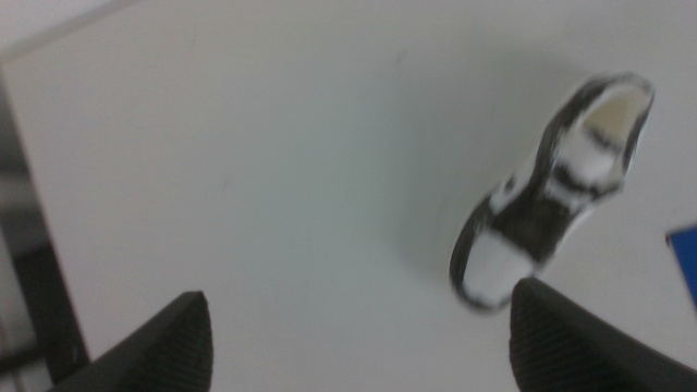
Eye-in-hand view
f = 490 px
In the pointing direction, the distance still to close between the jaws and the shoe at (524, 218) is 6in.
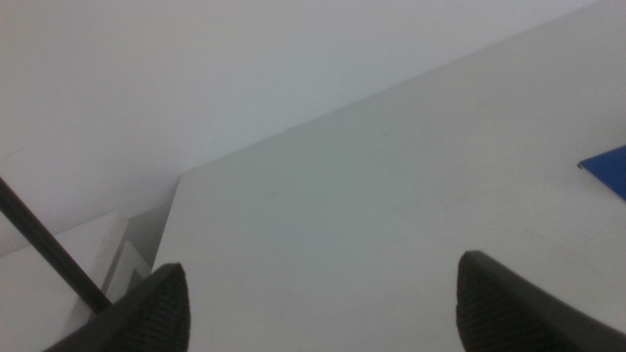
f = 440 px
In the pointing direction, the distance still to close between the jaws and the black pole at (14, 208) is 10in.
